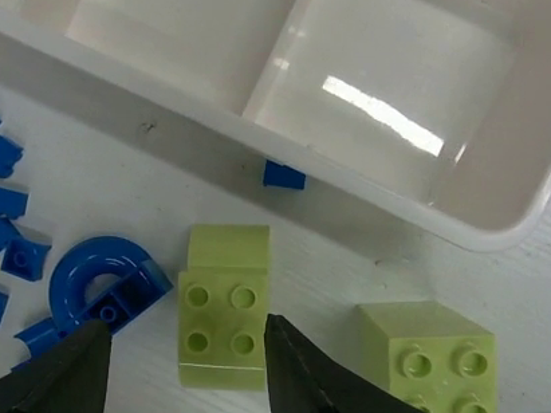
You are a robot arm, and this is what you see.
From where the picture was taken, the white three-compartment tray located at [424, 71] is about 8.0 inches away.
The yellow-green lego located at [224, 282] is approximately 1.2 inches in width.
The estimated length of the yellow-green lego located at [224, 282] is 2.6 inches.
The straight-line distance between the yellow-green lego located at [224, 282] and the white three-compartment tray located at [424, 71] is 4.5 inches.
